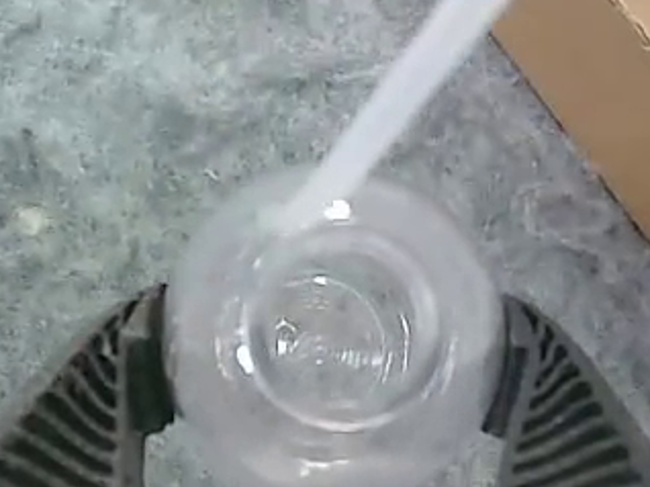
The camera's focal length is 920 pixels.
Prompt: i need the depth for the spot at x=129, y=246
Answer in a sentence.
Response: The distance between the lens and the spot at x=129, y=246 is 222 mm.

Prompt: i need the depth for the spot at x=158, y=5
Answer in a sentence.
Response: The distance between the lens and the spot at x=158, y=5 is 243 mm.

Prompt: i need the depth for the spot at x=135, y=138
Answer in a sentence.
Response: The distance between the lens and the spot at x=135, y=138 is 230 mm.

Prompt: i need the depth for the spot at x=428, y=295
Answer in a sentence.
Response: The distance between the lens and the spot at x=428, y=295 is 124 mm.

